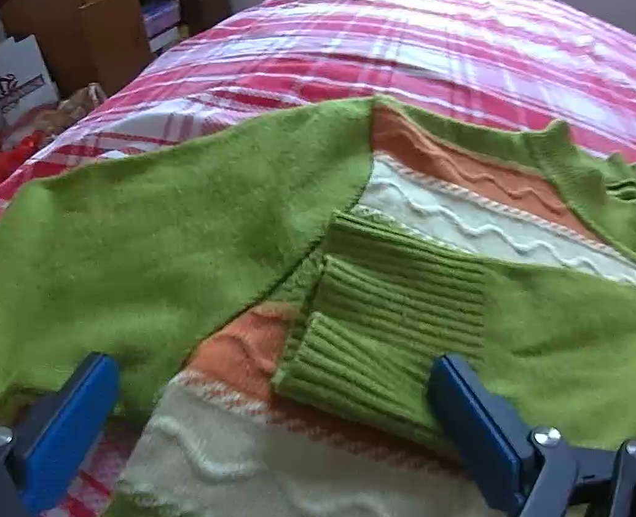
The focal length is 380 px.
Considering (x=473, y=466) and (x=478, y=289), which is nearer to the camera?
(x=473, y=466)

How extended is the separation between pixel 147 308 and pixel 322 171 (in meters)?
0.096

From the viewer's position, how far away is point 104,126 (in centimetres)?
21.4

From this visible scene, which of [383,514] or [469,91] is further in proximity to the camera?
[469,91]

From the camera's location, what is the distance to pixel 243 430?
0.099 m

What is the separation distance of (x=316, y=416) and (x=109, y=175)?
157mm

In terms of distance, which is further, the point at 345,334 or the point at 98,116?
the point at 98,116

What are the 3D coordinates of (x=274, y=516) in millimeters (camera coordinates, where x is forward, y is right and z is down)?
(87, -10, 73)

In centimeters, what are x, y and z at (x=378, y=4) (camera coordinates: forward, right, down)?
(45.3, 10.0, -36.6)

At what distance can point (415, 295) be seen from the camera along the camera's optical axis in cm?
13.2

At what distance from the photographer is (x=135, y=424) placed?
0.326 feet

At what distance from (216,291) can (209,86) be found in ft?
0.623

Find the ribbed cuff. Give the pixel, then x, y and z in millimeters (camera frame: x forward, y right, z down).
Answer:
(380,322), at (124, 21, 21)

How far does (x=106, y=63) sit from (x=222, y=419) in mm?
1511

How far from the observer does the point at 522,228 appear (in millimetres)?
167

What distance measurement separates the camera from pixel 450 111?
23.2cm

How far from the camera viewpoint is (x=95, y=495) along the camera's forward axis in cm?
8.7

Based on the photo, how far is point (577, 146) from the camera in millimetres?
208
